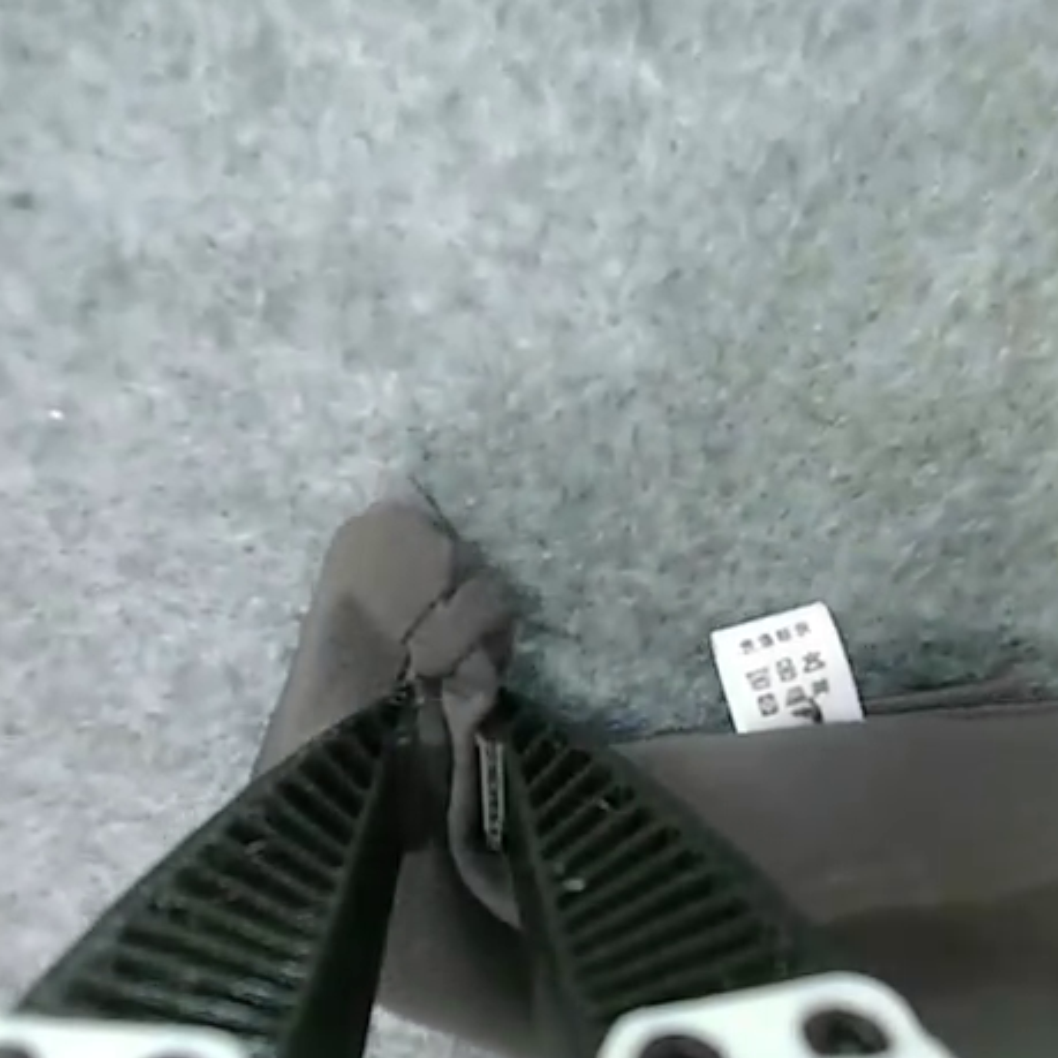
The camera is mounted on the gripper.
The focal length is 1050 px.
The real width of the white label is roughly 16 millimeters.
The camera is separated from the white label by 127 millimeters.
